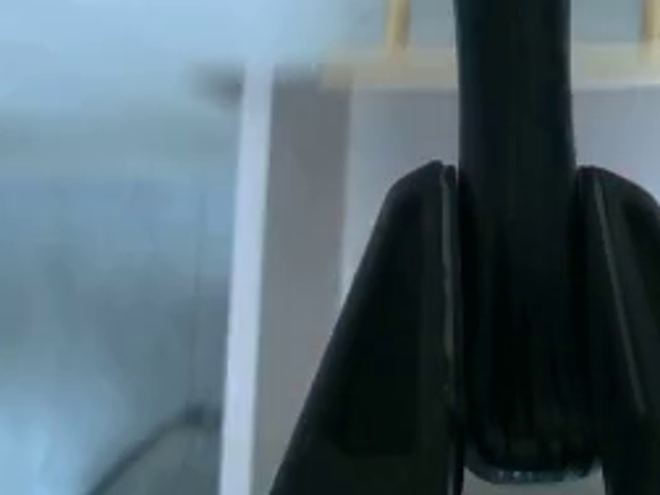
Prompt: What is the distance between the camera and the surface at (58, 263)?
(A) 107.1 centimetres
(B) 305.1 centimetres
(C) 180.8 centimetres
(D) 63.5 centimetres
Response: A

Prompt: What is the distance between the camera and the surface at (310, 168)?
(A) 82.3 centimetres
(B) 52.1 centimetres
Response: B

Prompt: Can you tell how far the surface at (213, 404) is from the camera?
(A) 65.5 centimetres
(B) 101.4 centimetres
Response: B

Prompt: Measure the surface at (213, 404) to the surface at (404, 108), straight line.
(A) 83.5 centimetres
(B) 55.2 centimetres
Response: B

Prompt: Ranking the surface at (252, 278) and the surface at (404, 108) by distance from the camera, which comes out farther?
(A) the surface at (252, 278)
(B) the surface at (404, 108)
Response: B

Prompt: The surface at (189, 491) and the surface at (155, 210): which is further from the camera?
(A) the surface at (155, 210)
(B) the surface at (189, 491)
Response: A

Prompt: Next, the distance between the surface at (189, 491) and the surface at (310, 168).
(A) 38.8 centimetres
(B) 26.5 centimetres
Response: A

